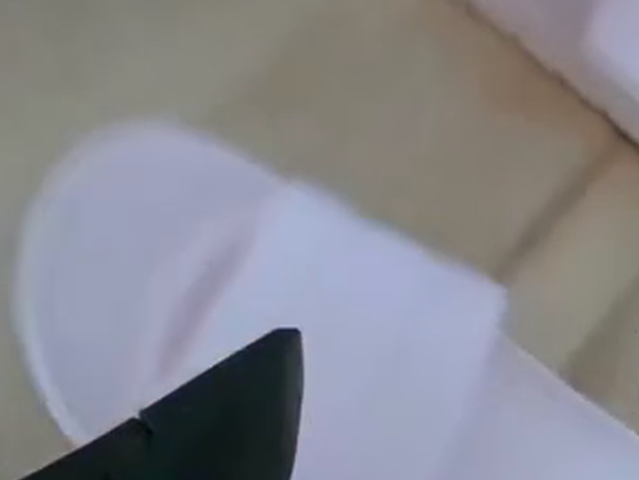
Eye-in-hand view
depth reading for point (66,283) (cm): 21.7
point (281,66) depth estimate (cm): 25.0
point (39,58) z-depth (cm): 23.0
